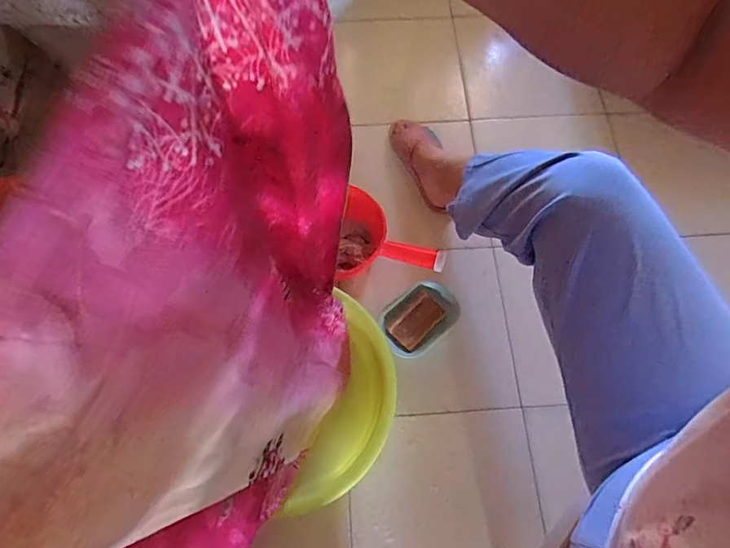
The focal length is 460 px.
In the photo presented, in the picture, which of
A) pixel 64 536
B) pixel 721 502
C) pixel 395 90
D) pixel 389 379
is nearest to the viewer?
pixel 64 536

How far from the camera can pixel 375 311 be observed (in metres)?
0.896

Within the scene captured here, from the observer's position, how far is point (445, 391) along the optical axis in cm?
79.2

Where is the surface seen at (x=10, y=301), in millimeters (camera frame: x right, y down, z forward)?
(-119, 9, 155)

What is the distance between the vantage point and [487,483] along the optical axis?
0.741 m

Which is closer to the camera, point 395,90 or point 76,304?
point 76,304

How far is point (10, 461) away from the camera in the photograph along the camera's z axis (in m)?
0.173

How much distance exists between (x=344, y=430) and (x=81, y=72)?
62.3 cm

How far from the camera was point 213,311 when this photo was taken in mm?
286

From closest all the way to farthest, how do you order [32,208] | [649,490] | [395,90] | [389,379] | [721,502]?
[32,208], [721,502], [649,490], [389,379], [395,90]

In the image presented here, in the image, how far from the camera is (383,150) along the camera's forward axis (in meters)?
0.995

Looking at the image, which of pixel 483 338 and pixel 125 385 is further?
pixel 483 338

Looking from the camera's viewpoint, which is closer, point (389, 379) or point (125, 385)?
point (125, 385)

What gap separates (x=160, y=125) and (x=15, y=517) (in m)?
0.170

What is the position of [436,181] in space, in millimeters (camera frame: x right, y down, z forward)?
(130, -168, 845)

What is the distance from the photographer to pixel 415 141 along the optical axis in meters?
0.855

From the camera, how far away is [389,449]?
754 mm

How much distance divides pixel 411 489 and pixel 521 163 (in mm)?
519

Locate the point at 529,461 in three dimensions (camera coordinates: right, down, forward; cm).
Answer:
(26.8, 30.3, 75.3)

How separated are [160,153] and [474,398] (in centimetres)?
69.2

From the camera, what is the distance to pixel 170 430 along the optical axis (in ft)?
0.893

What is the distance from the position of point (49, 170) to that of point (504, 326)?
75.5 centimetres

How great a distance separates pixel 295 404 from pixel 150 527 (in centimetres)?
30.8
